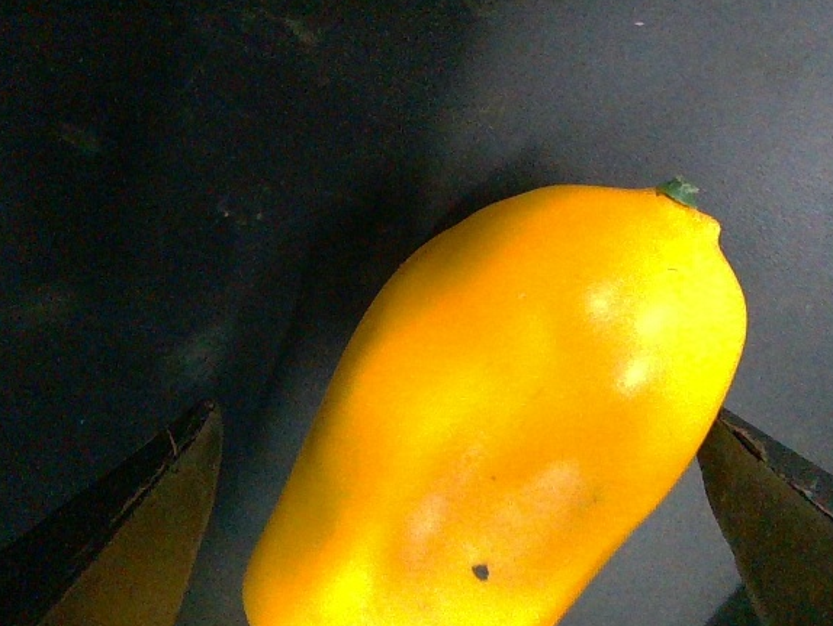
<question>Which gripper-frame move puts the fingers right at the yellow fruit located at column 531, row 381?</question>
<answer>right: 1.0 centimetres, then up: 1.7 centimetres, then back: 0.9 centimetres</answer>
